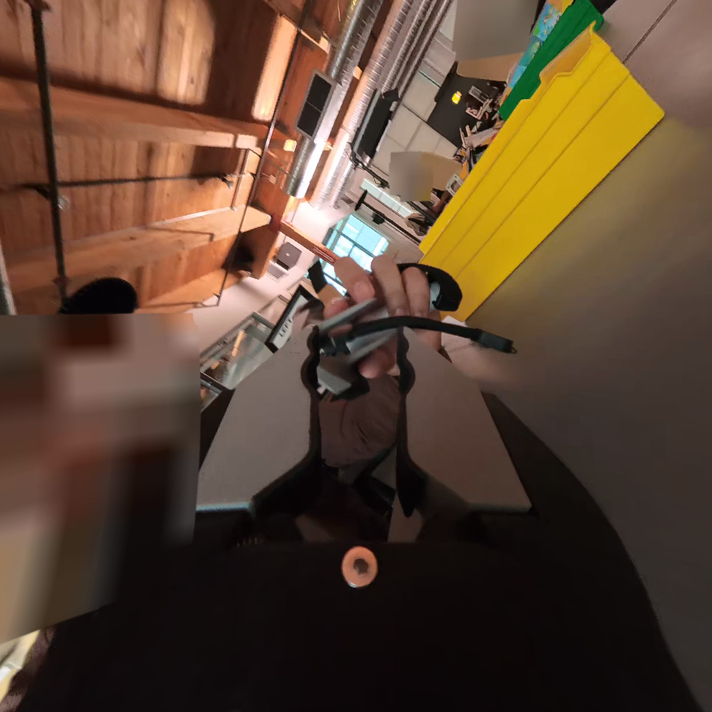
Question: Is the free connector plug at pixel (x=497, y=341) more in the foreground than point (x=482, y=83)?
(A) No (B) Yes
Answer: B

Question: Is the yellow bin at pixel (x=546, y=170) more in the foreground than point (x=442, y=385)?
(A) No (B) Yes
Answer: A

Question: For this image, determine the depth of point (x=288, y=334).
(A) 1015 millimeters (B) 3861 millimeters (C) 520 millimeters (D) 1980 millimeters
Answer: A

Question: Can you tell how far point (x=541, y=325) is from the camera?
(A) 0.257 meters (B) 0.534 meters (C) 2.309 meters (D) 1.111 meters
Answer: A

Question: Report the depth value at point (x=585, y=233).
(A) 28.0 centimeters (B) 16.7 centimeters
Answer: A

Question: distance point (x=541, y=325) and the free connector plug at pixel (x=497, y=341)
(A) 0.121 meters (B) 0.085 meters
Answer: A

